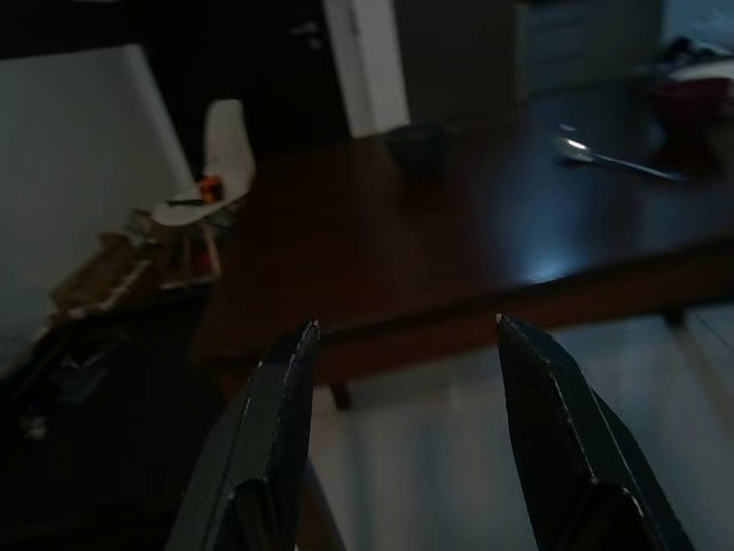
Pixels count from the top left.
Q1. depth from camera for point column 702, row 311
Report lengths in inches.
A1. 48.7

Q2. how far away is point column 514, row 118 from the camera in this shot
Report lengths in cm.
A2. 83.8

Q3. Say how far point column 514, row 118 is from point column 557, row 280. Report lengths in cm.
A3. 55.9

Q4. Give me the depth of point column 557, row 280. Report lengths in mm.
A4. 369

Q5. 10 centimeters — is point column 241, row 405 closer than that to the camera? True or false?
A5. True

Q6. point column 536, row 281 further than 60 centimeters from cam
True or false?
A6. False

